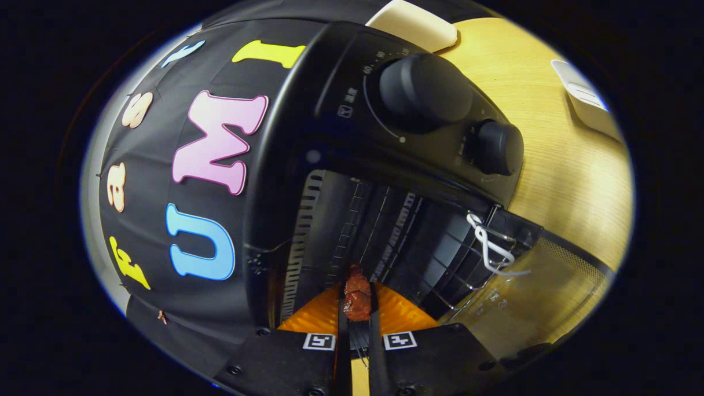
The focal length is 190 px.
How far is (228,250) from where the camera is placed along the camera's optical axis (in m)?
0.547

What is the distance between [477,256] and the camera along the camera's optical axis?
0.139 meters

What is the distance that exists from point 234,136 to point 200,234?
40.2cm

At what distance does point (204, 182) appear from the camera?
1.578ft

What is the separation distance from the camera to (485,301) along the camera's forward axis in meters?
0.129

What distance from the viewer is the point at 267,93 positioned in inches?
18.95

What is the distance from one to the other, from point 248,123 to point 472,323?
0.721 metres

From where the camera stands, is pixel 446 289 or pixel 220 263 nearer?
pixel 446 289

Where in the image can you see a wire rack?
(443, 251)

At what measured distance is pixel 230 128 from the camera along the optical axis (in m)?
0.473

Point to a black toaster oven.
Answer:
(327, 95)

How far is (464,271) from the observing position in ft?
0.484

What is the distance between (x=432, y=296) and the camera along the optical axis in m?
0.171

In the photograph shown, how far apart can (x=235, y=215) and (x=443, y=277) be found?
60.9 cm

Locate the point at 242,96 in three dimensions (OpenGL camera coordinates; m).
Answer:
(-0.356, 0.384, -0.456)

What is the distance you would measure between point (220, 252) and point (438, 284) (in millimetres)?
684

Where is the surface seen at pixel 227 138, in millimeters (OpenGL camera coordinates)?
(-394, 223, -478)

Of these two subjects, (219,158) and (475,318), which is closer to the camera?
(475,318)

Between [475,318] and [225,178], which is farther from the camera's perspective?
[225,178]

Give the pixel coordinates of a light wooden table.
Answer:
(570, 164)
